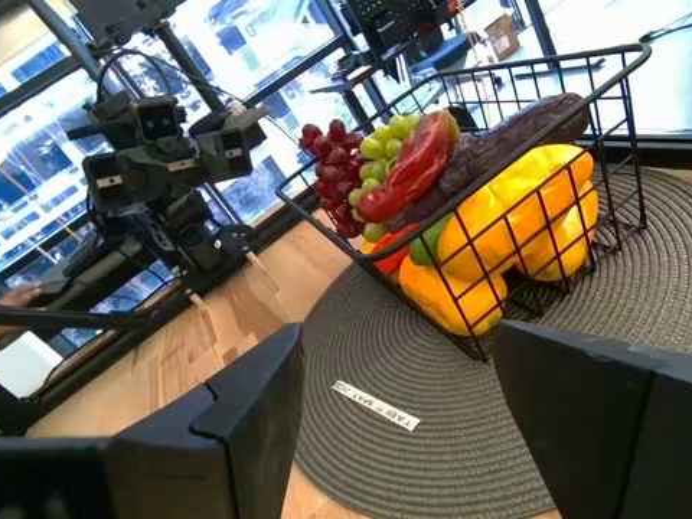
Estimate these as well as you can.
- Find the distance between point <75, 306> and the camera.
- The camera is 104.2 centimeters from point <75, 306>.
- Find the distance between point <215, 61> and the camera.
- The camera is 289.2 centimeters from point <215, 61>.
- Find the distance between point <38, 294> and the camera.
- The camera is 102.9 centimeters from point <38, 294>.
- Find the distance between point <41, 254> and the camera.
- The camera is 262.7 centimeters from point <41, 254>.
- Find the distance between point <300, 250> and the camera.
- The camera is 68.0 centimeters from point <300, 250>.
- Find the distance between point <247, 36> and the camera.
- The camera is 293.4 centimeters from point <247, 36>.
